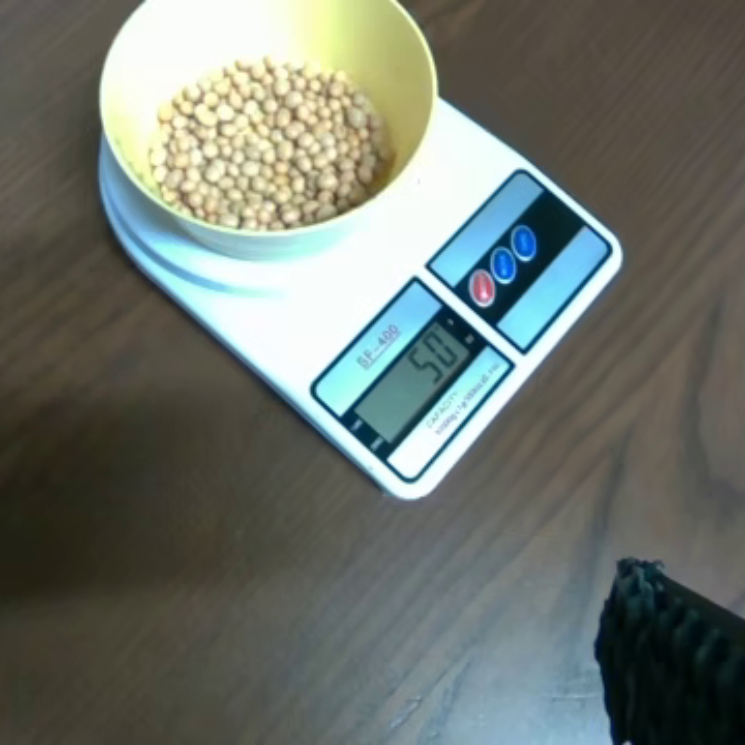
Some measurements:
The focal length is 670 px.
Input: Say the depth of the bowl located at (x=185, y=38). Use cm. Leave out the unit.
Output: 26.4
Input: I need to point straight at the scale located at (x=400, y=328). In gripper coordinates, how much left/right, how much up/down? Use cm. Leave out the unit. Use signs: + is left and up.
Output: [-4.4, -3.1]
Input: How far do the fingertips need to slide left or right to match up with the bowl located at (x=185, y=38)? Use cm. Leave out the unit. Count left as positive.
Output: 4.2
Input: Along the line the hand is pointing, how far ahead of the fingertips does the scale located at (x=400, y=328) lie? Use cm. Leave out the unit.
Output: 18.2
